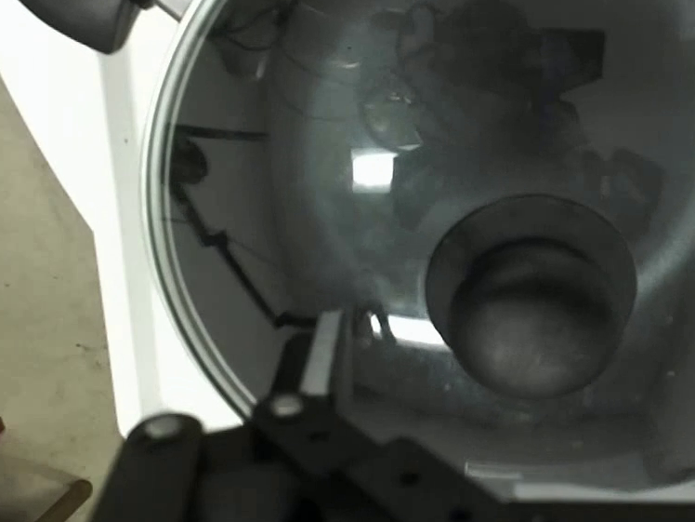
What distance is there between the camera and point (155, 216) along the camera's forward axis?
0.248 meters

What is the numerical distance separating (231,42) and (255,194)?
0.254 ft

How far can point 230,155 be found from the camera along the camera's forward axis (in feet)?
0.908

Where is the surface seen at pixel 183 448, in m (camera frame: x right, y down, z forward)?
(-0.024, 0.028, 0.105)

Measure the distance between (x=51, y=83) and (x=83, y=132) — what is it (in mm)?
27

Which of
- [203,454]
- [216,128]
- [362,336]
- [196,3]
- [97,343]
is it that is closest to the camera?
[203,454]

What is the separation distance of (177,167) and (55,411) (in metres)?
1.452

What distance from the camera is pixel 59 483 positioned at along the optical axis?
1.631m

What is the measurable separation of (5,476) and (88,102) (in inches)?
60.83

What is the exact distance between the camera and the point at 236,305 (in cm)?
29.1

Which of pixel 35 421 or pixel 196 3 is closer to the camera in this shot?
pixel 196 3

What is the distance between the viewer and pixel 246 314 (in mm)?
295

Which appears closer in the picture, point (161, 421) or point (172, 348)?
point (161, 421)

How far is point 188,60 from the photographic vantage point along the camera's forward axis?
22.0 centimetres

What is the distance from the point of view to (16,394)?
152.8 cm

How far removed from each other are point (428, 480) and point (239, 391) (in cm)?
18.9

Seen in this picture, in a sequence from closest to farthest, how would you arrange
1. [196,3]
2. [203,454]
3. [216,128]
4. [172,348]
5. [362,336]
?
1. [203,454]
2. [196,3]
3. [216,128]
4. [362,336]
5. [172,348]

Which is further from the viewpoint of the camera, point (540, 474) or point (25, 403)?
point (25, 403)

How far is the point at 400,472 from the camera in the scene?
0.092m

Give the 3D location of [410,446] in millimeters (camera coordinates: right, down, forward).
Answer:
(9, 27, 98)

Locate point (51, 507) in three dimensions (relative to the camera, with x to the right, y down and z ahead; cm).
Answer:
(-64.7, 54.3, 156.8)

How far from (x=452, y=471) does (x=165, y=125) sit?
0.174 metres

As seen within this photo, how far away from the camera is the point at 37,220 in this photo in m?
1.333
